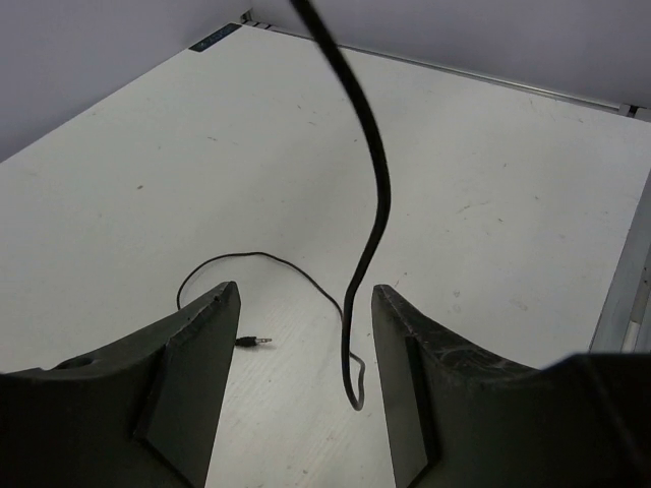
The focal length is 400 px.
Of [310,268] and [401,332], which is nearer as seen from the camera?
[401,332]

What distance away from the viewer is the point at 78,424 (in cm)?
5.5

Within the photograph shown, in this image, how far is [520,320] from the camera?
331 mm

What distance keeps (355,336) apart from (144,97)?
501 millimetres

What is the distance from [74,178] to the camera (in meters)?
0.502

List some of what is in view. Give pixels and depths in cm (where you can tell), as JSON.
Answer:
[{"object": "jack plug", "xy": [255, 342], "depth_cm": 34.2}, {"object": "cord", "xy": [382, 203]}]

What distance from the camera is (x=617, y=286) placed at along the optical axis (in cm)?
34.2

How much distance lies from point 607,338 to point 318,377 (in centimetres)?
23.4

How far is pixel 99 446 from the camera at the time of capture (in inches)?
2.44

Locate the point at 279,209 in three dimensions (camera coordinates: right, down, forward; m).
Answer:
(-0.042, -0.041, 0.434)

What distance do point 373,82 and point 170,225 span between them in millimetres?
345

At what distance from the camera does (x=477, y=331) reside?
329 mm

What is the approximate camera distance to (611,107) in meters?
0.510

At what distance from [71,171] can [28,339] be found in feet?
0.784

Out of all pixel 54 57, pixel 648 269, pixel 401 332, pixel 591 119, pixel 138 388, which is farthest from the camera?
pixel 54 57

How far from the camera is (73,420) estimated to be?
0.054 meters

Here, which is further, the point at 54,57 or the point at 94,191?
the point at 54,57

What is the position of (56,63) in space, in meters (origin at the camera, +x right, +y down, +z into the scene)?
(-0.363, -0.256, 0.548)
